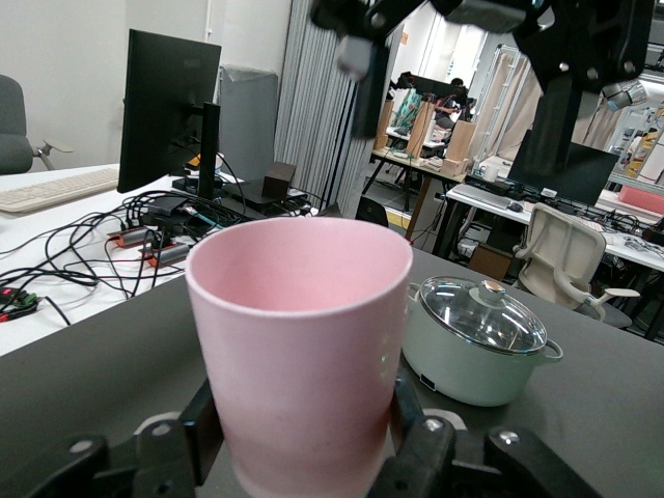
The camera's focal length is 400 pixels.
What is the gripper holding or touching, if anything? A pink cup
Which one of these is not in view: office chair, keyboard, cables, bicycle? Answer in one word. Bicycle
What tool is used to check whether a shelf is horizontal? A spirit level
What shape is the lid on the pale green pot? The lid is round and slightly domed, with a knob on top.
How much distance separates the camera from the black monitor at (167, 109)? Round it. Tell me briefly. Roughly 0.91 meters from the viewpoint.
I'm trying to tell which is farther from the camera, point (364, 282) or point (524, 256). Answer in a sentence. Point (524, 256) is more distant.
